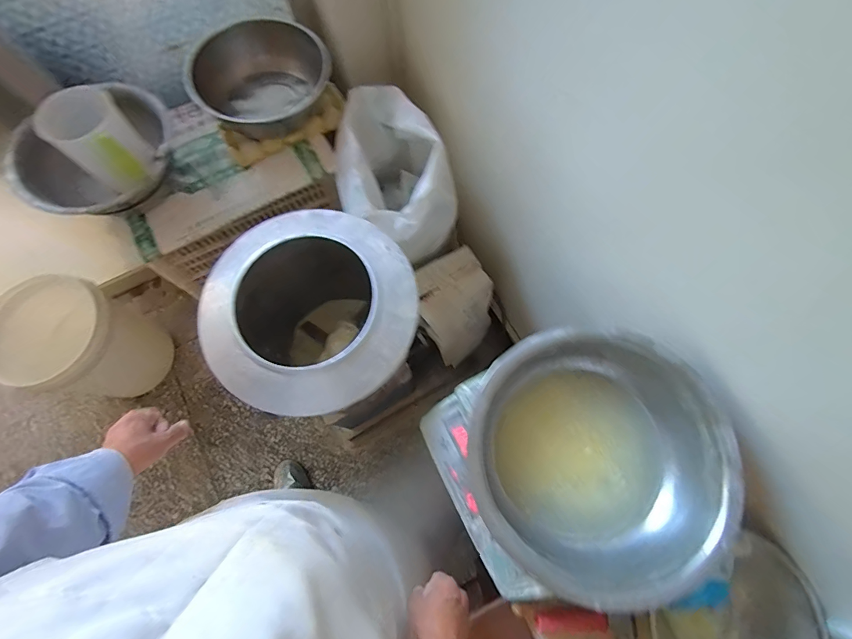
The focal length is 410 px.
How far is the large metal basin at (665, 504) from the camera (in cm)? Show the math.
Opposite edges: (605, 332), (606, 613)
Actual size ≈ 39.3 cm
Size in pixels = sqrt((606 - 605)^2 + (613 - 332)^2) = 281 px
Depth = focal length * actual size / size in pixels = 410 * 39.3 / 281 = 57.3 cm
